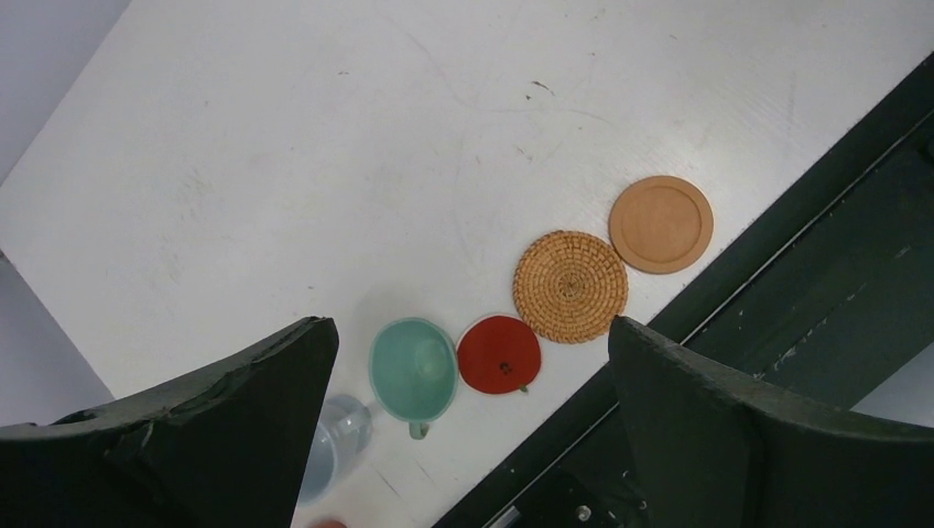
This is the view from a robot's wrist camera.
Question: quick one: does the mint green cup move right or left to get to the woven coaster at 571,286?
[A] right
[B] left
Answer: A

Question: To be horizontally centred in the wrist-camera photo, does the tan coaster at 661,223 need to move right or left?
[A] left
[B] right
Answer: A

Question: The red coaster at 499,354 doesn't move. Which way, right or left, does the tan coaster at 661,223 need to travel in the image to reach it?
[A] right
[B] left
Answer: B

Question: Up or down in the image: which way must the red coaster at 499,354 move to reach the tan coaster at 661,223?
[A] up
[B] down
Answer: A

Question: In image coordinates, must the woven coaster at 571,286 move up or down to reach the mint green cup?
[A] up
[B] down
Answer: B

Question: Estimate the width of the red coaster at 499,354: is it below 10 cm?
[A] Yes
[B] No
Answer: A

Question: At a 5 cm opening, is the tan coaster at 661,223 too wide for the gripper fingers?
[A] Yes
[B] No
Answer: A

